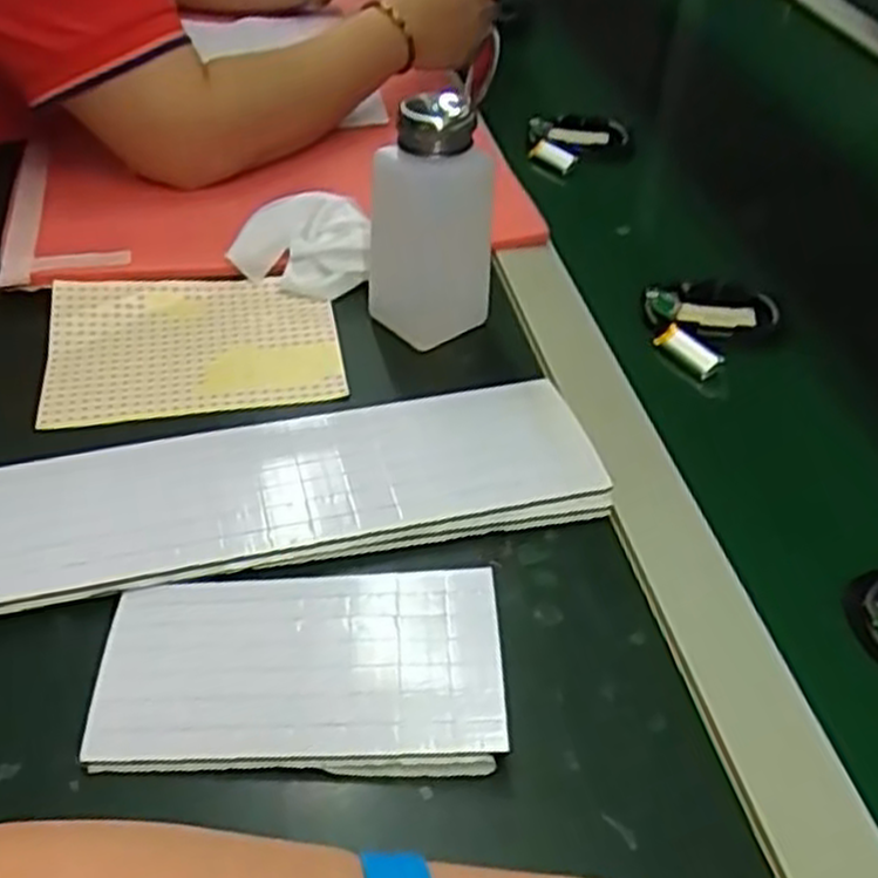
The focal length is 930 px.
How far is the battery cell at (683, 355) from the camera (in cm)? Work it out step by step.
Endpoints: (661, 332), (716, 373)
True span ≈ 4.0 cm
Span in pixels = √((716 - 661)² + (373 - 332)²) = 69 px
Depth = focal length × true span / span in pixels = 930 × 4.0 / 69 = 53.9 cm
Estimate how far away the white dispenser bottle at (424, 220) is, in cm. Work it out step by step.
Endpoints: (432, 92), (427, 351)
True span ≈ 14.3 cm
Span in pixels = √((432 - 427)² + (351 - 92)²) = 259 px
Depth = focal length × true span / span in pixels = 930 × 14.3 / 259 = 51.3 cm
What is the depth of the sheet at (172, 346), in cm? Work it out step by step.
Endpoints: (46, 357), (338, 335)
True span ≈ 17.3 cm
Span in pixels = √((338 - 46)² + (357 - 335)²) = 293 px
Depth = focal length × true span / span in pixels = 930 × 17.3 / 293 = 54.9 cm
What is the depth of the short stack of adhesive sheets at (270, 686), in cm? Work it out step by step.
Endpoints: (93, 692), (503, 670)
True span ≈ 16.7 cm
Span in pixels = √((503 - 93)² + (692 - 670)²) = 411 px
Depth = focal length × true span / span in pixels = 930 × 16.7 / 411 = 37.8 cm
